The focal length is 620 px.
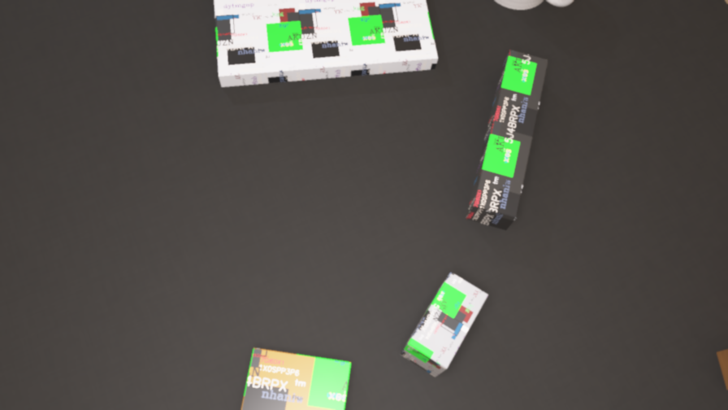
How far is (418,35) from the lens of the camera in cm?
72.6

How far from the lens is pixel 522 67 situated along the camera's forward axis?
0.70 m

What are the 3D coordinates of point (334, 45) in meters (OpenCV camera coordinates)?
(-0.034, -0.183, 0.714)

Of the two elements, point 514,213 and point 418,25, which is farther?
point 418,25

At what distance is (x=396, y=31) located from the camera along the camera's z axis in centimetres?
72.6

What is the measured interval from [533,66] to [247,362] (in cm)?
44.3

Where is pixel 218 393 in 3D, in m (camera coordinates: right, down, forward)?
(-0.137, 0.178, 0.588)

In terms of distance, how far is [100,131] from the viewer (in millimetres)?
682

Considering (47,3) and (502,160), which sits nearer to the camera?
(502,160)

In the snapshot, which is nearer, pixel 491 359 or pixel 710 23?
pixel 491 359

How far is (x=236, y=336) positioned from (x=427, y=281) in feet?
0.65

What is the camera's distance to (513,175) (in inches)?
25.47

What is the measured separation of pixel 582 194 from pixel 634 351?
173mm

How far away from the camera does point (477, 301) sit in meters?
0.57

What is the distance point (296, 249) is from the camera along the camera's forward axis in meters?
0.65

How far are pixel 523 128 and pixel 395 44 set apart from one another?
17.8 cm

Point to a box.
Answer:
(508, 141)

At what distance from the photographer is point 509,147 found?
0.66 m
